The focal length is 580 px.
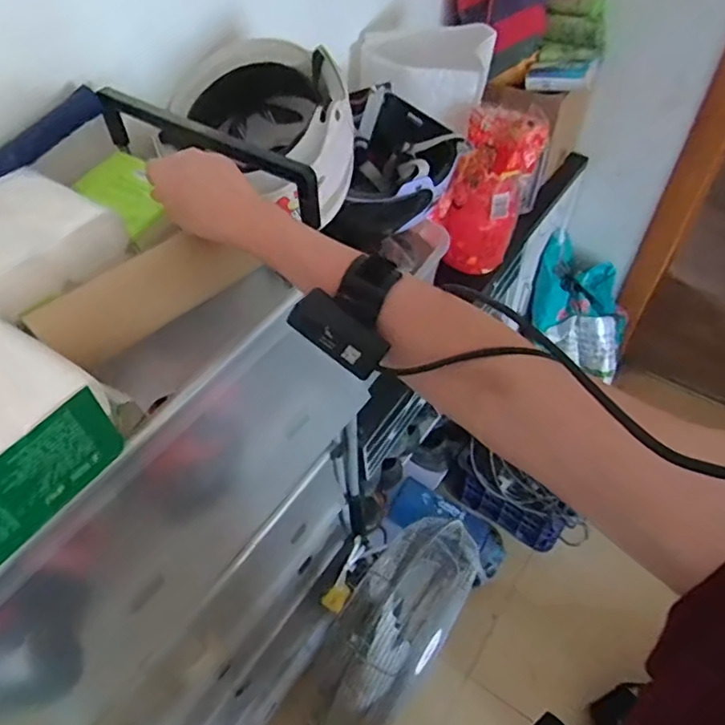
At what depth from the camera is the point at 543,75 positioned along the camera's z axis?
3.780 ft

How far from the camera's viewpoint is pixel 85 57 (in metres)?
0.631

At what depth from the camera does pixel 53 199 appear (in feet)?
1.749

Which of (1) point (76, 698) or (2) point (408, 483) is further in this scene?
(2) point (408, 483)

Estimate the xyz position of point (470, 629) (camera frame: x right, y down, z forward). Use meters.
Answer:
(0.270, 0.667, 1.453)

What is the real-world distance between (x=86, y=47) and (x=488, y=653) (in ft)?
4.815

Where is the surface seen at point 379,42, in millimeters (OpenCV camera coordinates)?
(28, -512, 929)

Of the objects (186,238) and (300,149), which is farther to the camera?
(300,149)

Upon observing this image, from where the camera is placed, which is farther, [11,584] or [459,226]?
[459,226]

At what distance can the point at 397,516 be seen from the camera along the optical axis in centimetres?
146.1

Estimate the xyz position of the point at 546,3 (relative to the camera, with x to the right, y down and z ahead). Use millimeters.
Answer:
(357, -697, 1127)

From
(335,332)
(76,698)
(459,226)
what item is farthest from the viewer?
(459,226)

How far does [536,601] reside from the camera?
58.15 inches

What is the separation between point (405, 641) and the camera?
1.263 meters

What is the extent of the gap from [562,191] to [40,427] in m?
1.293

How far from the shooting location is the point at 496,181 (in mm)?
963

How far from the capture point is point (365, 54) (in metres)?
0.949

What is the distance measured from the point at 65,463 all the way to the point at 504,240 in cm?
82.7

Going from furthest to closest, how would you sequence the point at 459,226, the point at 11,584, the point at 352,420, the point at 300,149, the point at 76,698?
1. the point at 459,226
2. the point at 352,420
3. the point at 300,149
4. the point at 76,698
5. the point at 11,584

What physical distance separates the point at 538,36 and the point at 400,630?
1238 millimetres

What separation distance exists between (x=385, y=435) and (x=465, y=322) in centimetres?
60.2

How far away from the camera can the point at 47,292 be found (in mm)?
496

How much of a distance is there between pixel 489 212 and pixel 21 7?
2.282ft
